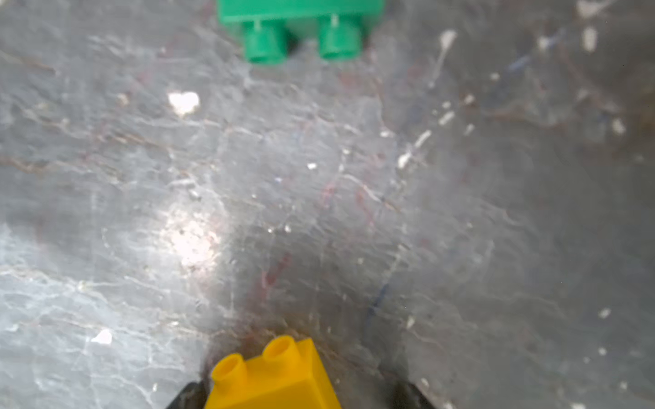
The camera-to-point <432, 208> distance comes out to eight centimetres.
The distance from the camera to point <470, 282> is nine centimetres.
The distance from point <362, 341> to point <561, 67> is eight centimetres.
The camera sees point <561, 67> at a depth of eight centimetres.
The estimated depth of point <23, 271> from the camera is eight centimetres.
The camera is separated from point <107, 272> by eight centimetres.
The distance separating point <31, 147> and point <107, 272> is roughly four centimetres.
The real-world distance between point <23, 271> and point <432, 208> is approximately twelve centimetres.
